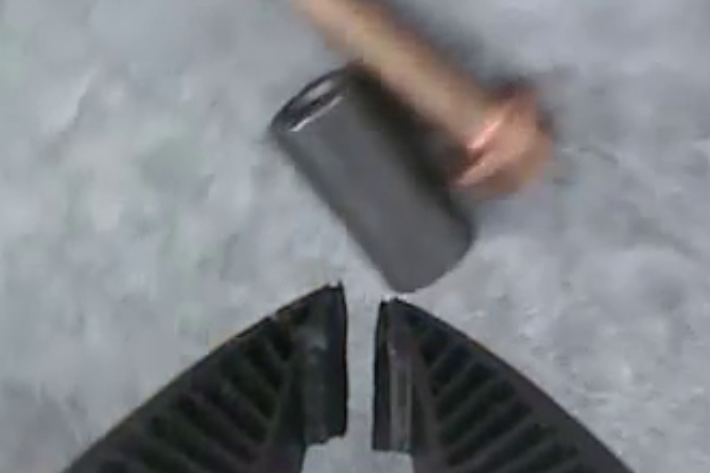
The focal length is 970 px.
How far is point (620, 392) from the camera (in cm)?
17.8
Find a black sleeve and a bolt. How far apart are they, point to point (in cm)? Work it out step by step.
Black sleeve: at (375, 201), depth ≈ 14.8 cm
Bolt: at (341, 16), depth ≈ 14.4 cm
Gap across the image ≈ 2.8 cm
Depth gap = 14.8 − 14.4 = 0.4 cm
Distance = √(gap across the image² + depth gap²) = √(2.8² + 0.4²) = 2.8 cm
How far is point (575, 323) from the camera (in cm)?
17.3
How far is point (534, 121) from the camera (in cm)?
15.1
